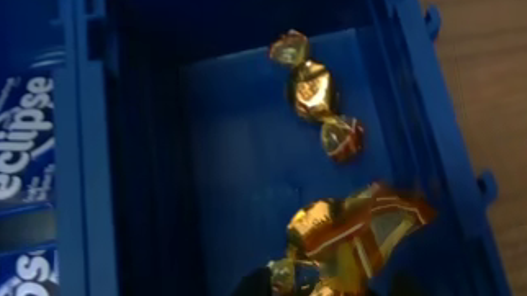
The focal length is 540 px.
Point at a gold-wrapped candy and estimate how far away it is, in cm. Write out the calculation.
Pixel: (310, 84)
Edge pixels: (280, 38), (352, 157)
Span in the image = √((352 − 280)² + (157 − 38)²) = 139 px
Physical span ≈ 6.2 cm
Depth = focal length × physical span ÷ span in the image = 540 × 6.2 ÷ 139 = 24.1 cm
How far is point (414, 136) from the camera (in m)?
0.164
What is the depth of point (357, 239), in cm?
9.2
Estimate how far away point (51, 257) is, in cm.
18.4
